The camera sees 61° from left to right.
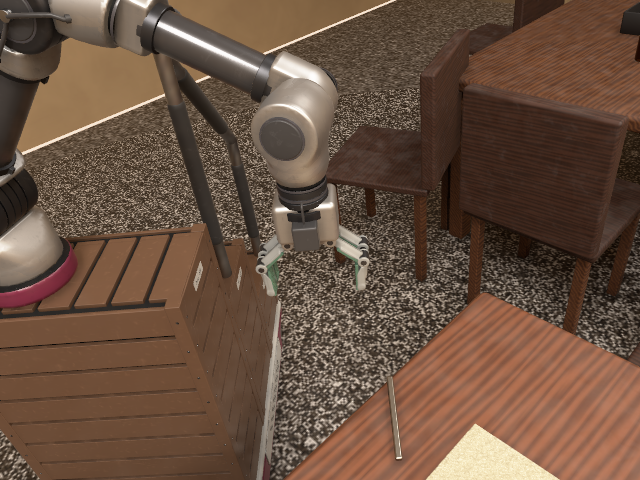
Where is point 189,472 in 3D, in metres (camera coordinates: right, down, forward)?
(-0.311, 0.554, 1.306)

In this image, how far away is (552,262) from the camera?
220.8 cm

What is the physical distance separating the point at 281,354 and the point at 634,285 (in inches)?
52.85

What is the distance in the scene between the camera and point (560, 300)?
2.04 meters

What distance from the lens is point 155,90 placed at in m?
4.22

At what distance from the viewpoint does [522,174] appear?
1551 mm

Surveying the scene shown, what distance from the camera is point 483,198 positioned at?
5.578 feet

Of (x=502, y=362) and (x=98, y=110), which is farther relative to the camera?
(x=98, y=110)

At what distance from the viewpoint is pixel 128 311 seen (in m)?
0.99

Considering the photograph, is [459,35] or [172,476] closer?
[172,476]

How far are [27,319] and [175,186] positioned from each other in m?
2.14

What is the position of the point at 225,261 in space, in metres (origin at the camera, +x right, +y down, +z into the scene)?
(-0.235, 0.053, 1.360)

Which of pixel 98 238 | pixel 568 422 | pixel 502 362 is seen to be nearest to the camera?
pixel 568 422

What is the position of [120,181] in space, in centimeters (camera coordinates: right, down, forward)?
(-116.8, -34.3, 320.9)

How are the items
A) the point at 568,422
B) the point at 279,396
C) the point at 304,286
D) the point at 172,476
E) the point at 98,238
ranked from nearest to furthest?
the point at 568,422, the point at 98,238, the point at 172,476, the point at 279,396, the point at 304,286

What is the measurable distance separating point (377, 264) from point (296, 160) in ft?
5.71

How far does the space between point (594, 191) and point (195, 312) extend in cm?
104.7

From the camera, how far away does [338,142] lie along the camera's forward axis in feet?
10.72

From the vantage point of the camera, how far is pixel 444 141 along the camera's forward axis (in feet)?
6.25

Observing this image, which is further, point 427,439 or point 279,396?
point 279,396

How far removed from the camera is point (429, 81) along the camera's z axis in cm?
167.4

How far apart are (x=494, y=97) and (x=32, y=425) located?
4.571 ft

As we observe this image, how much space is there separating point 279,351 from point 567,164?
107.3 cm
